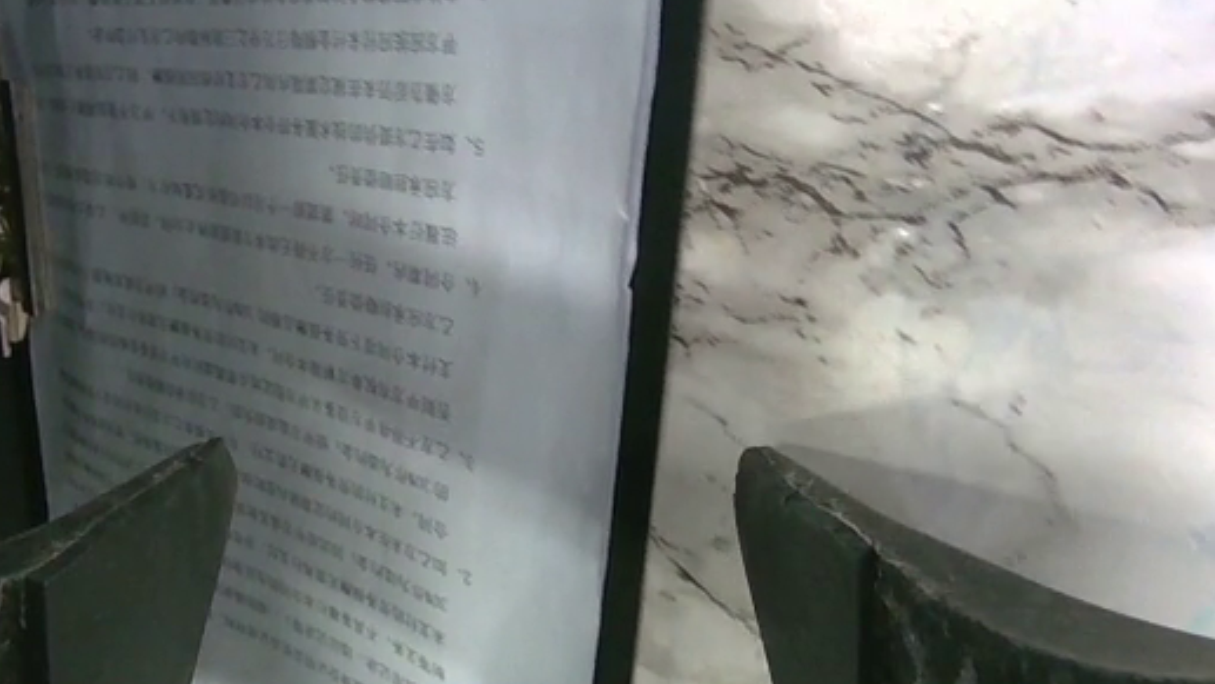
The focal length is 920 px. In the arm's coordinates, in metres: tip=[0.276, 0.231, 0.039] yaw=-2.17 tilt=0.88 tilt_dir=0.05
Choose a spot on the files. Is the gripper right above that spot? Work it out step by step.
Files: pixel (346, 252)
Spot straight below the gripper: (564, 434)
Offset right in the picture: about -0.052 m
Offset up in the picture: about 0.030 m
Picture right, in the arm's axes = (cos(yaw), sin(yaw)) = (cos(-2.17), sin(-2.17)) = (-0.564, -0.826)
Picture up, in the arm's axes = (-sin(yaw), cos(yaw)) = (0.826, -0.564)
Move = offset right * picture right + offset up * picture up = -0.052 * (-0.564, -0.826) + 0.030 * (0.826, -0.564) = (0.054, 0.026) m
Target = tip + move = (0.276, 0.231) + (0.054, 0.026) = (0.330, 0.257) m
Length of the move = sqrt(0.054^2 + 0.026^2) = 0.060 m
Lined up (within 0.02 m)? 0.060 >= 0.02, so no
